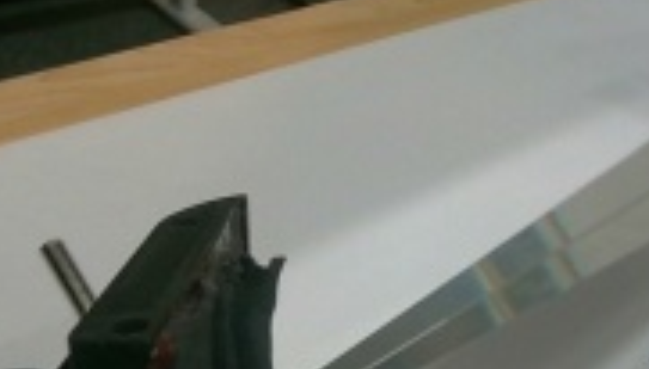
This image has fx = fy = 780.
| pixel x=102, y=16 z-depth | 188 cm. |
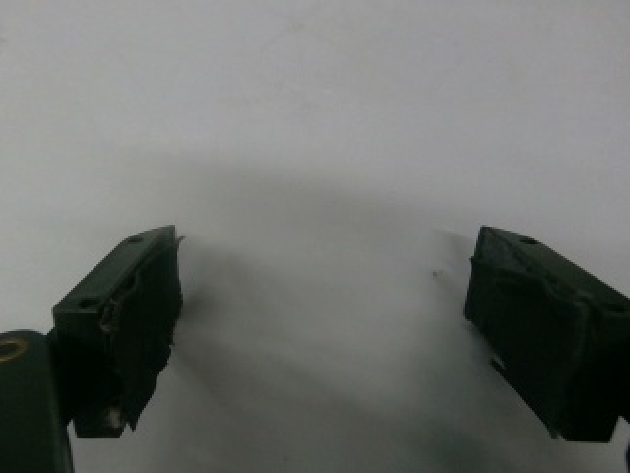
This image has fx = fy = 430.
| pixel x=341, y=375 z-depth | 11 cm. |
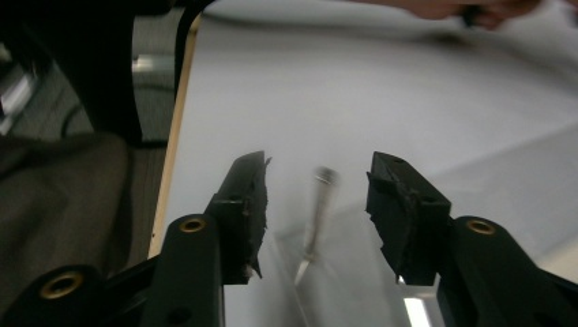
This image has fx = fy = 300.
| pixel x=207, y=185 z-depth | 17 cm. |
